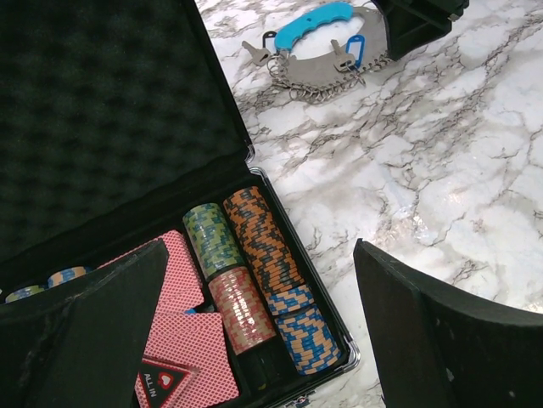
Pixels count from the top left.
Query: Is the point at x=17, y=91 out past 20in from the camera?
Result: no
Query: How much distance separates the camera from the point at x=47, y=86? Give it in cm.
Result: 25.1cm
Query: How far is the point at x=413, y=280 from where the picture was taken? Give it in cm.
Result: 9.8cm
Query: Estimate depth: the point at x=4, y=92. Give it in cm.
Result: 24.2cm
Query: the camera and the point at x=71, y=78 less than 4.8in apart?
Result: no
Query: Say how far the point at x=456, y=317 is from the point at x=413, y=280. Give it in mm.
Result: 29mm
